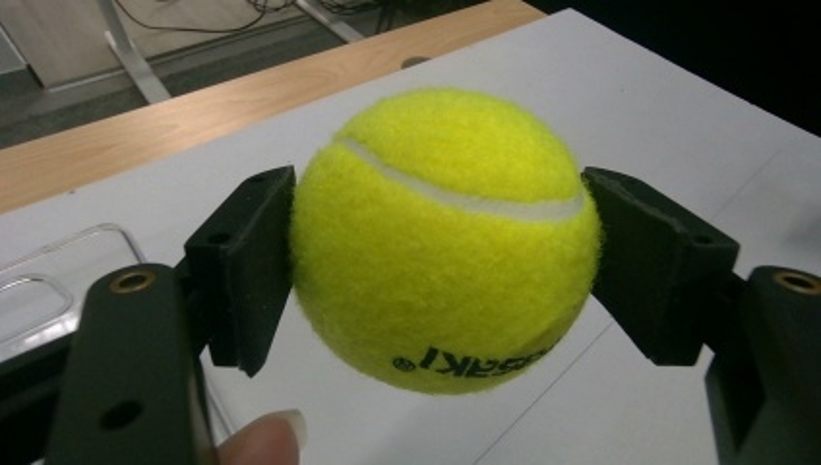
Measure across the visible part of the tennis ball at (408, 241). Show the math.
Actual span ≈ 6.8 cm
Edge pixels: (291, 241), (599, 241)
Apparent span = 599 − 291 = 308 px
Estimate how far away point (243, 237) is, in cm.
7.7
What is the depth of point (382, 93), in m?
0.399
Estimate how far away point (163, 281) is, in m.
0.073
